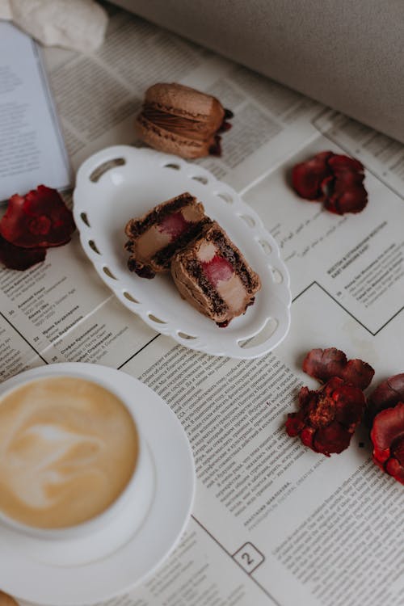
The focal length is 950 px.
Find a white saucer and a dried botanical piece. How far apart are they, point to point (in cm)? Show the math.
White saucer: at (159, 296), depth ≈ 54.7 cm
Dried botanical piece: at (327, 416), depth ≈ 52.8 cm
Gap in the image plane ≈ 11.6 cm
Depth gap = 54.7 - 52.8 = 1.9 cm
Straight-line distance = √(gap in the image plane² + depth gap²) = √(11.6² + 1.9²) = 11.8 cm
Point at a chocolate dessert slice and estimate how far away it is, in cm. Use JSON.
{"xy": [215, 275], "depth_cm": 52.8}
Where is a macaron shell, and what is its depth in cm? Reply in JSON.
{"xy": [170, 140], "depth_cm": 57.4}
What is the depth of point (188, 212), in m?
0.537
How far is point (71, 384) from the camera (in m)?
0.487
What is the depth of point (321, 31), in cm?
55.4
